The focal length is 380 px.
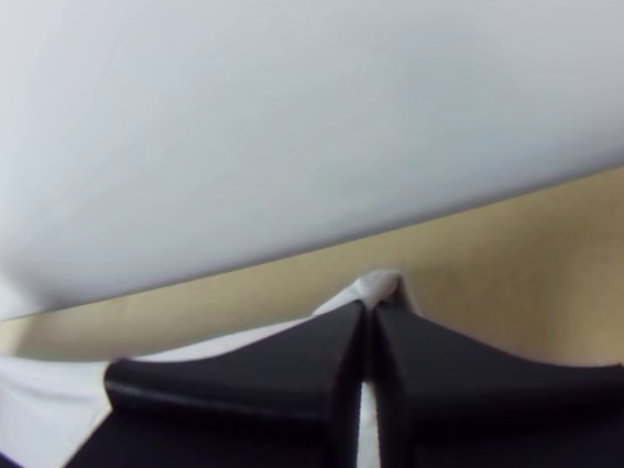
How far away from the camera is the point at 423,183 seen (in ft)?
0.851

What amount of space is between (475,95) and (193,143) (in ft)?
0.625

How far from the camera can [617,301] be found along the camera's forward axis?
136 millimetres

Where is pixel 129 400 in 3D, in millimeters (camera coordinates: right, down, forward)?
(-24, 21, 40)

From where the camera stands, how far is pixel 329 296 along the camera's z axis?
0.756 ft

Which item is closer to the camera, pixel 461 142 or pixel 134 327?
pixel 461 142

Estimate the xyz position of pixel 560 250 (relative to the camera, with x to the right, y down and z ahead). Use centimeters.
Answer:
(13.1, 1.1, 17.0)

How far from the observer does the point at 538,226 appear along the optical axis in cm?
18.7

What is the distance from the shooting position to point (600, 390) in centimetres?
3.3

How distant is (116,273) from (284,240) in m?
0.208

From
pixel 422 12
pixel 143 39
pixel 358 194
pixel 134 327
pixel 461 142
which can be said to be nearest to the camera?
pixel 422 12

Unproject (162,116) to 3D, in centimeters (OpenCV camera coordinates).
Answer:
(-10.4, -7.8, 23.5)

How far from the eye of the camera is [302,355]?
6.1cm

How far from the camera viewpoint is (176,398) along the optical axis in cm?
3.9

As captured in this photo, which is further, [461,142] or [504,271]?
[461,142]

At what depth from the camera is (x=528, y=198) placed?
7.94 inches

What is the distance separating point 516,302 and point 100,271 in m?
0.398

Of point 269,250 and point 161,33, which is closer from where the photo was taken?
point 161,33

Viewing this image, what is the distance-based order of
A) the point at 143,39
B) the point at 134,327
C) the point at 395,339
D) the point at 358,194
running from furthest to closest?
the point at 134,327, the point at 358,194, the point at 143,39, the point at 395,339

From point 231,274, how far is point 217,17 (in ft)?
0.606

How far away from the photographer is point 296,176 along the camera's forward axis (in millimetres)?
265

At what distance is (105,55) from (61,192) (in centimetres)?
15.4

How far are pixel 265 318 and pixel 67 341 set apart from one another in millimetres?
284
